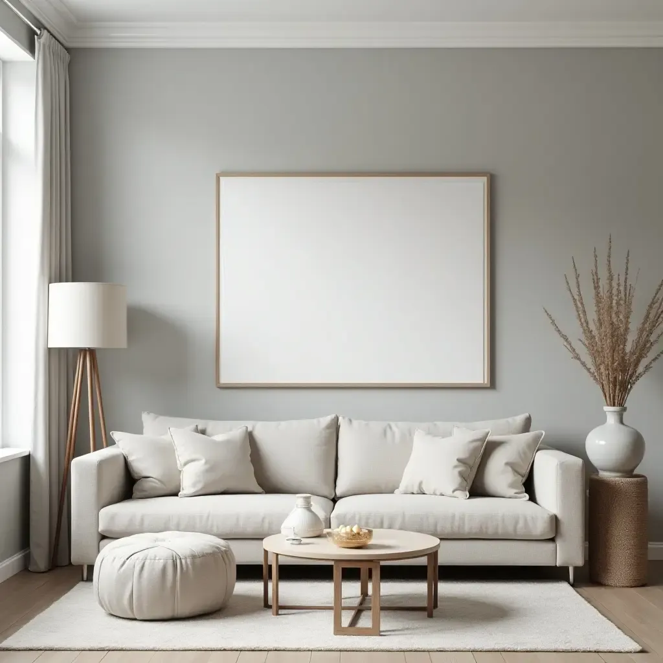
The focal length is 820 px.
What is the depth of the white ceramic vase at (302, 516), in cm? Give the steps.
Opposite edges: (280, 527), (324, 527)
Physical size ≈ 19.7 cm
Size in the image = 324 - 280 = 44 px
Distance = focal length · physical size / size in the image = 820 · 19.7 / 44 = 367.1 cm
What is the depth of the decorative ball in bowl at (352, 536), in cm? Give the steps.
Opposite edges: (326, 535), (371, 535)
Physical size ≈ 19.3 cm
Size in the image = 371 - 326 = 45 px
Distance = focal length · physical size / size in the image = 820 · 19.3 / 45 = 351.7 cm
